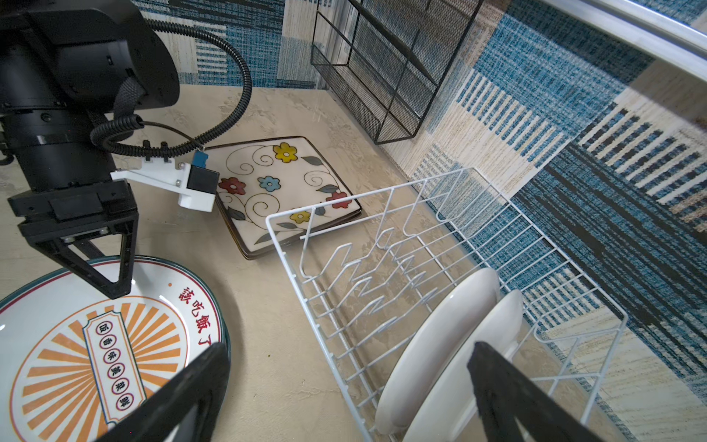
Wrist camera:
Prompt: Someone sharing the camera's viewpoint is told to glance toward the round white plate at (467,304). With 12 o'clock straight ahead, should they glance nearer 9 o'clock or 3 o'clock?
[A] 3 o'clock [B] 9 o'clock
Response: A

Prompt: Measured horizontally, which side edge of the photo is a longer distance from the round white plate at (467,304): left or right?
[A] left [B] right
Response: A

